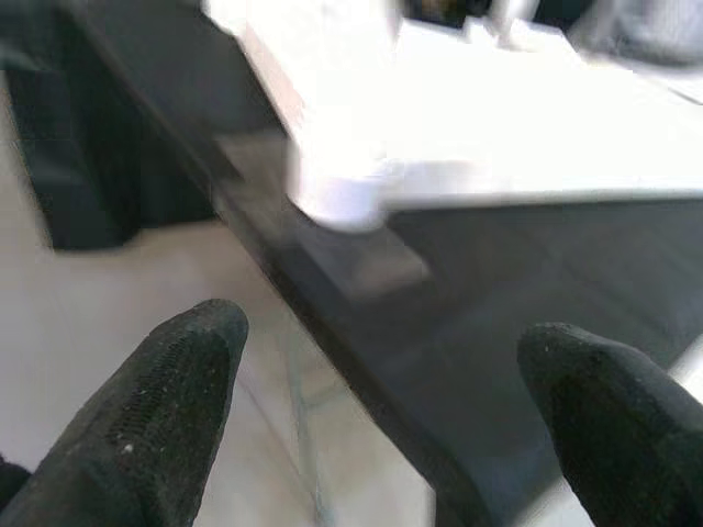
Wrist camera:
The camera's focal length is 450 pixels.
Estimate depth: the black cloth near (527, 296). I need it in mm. About 253 mm.
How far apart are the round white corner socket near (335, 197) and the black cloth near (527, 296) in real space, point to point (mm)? About 122 mm.
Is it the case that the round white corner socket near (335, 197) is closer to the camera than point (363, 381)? Nope.
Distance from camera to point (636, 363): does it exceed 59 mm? Yep.
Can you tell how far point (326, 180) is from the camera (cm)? About 24.8 cm.
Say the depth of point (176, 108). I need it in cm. About 32.2 cm.
